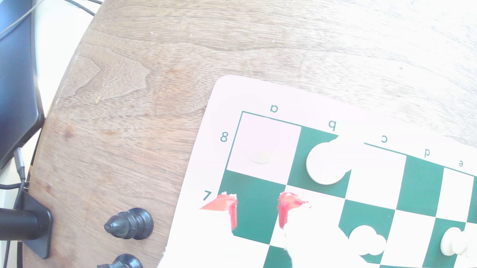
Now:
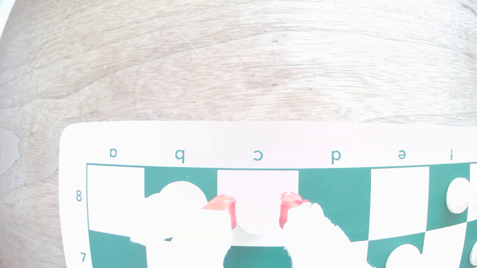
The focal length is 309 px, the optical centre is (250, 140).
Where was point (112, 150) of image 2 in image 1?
[273, 106]
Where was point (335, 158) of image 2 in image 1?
[427, 154]
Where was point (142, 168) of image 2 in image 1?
[300, 127]
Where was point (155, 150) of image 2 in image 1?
[313, 116]
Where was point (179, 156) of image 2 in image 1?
[332, 125]
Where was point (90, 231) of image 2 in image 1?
[227, 171]
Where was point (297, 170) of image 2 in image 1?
[406, 155]
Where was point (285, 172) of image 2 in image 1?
[398, 154]
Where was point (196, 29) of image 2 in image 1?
[351, 41]
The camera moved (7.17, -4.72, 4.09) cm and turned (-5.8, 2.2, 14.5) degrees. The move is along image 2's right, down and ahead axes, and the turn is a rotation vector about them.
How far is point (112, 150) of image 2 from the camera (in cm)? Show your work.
In image 1: (273, 106)
Lens distortion: too large to triangulate
Estimated depth ≈ 14.7 cm
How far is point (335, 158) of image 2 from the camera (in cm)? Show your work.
In image 1: (427, 154)
Lens distortion: too large to triangulate
Estimated depth ≈ 14.3 cm
